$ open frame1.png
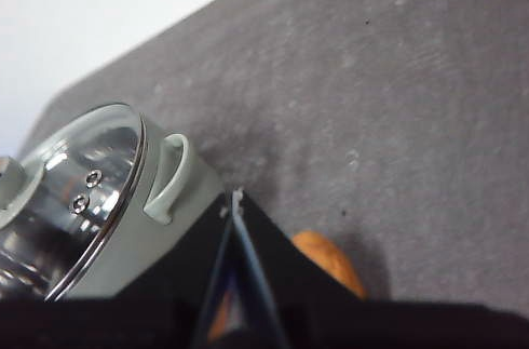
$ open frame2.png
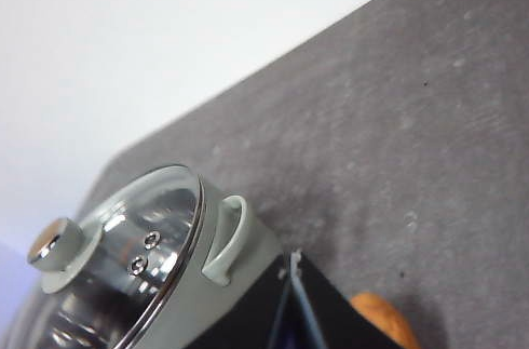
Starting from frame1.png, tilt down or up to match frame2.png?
up
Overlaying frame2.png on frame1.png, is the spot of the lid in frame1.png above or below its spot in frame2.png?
above
